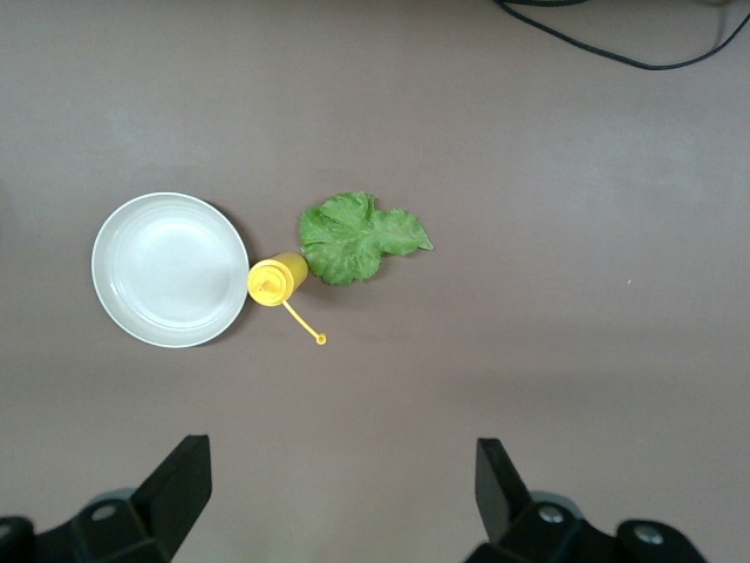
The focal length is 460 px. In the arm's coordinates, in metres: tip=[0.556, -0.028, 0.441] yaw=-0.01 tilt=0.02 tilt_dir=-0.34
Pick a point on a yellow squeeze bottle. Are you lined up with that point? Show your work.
Yellow squeeze bottle: at (274, 278)
Where the gripper would land: (361, 287)
Error right in the picture ≈ -0.084 m
Error up in the picture ≈ 0.030 m
Picture right, in the arm's axes = (cos(yaw), sin(yaw)) = (cos(-0.01), sin(-0.01)) = (1.000, -0.010)
Picture up, in the arm's axes = (-sin(yaw), cos(yaw)) = (0.010, 1.000)
Move = error right · picture right + error up · picture up = -0.084 · (1.000, -0.010) + 0.030 · (0.010, 1.000) = (-0.084, 0.031) m
New position = tip + move = (0.556, -0.028) + (-0.084, 0.031) = (0.472, 0.003) m
Length of the move = √((-0.084)² + 0.031²) = 0.090 m
Lined up (within 0.02 m)? 0.090 ≥ 0.02, so no
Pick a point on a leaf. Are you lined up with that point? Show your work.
Leaf: at (347, 235)
Where the gripper would land: (361, 287)
Error right in the picture ≈ -0.017 m
Error up in the picture ≈ 0.070 m
Picture right, in the arm's axes = (cos(yaw), sin(yaw)) = (cos(-0.01), sin(-0.01)) = (1.000, -0.010)
Picture up, in the arm's axes = (-sin(yaw), cos(yaw)) = (0.010, 1.000)
Move = error right · picture right + error up · picture up = -0.017 · (1.000, -0.010) + 0.070 · (0.010, 1.000) = (-0.016, 0.070) m
New position = tip + move = (0.556, -0.028) + (-0.016, 0.070) = (0.540, 0.042) m
Length of the move = √((-0.016)² + 0.070²) = 0.072 m
Lined up (within 0.02 m)? 0.072 ≥ 0.02, so no
